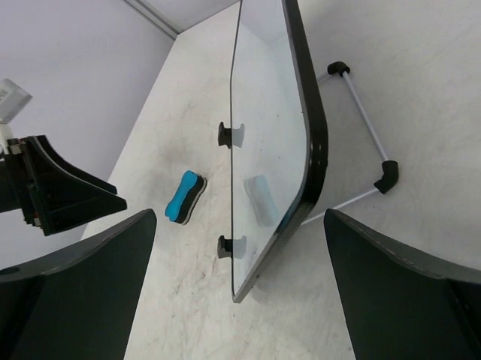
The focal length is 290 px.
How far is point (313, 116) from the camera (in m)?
0.10
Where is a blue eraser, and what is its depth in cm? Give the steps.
Location: (192, 185)
Opposite edges: (174, 221), (198, 174)
Apparent size = √((198 - 174)² + (221 - 174)²) = 53 px
True size ≈ 7.1 cm
Distance from the camera = focal length · true size / apparent size = 290 · 7.1 / 53 = 38.8 cm
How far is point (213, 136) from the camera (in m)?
0.44
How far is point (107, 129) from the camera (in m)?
0.75
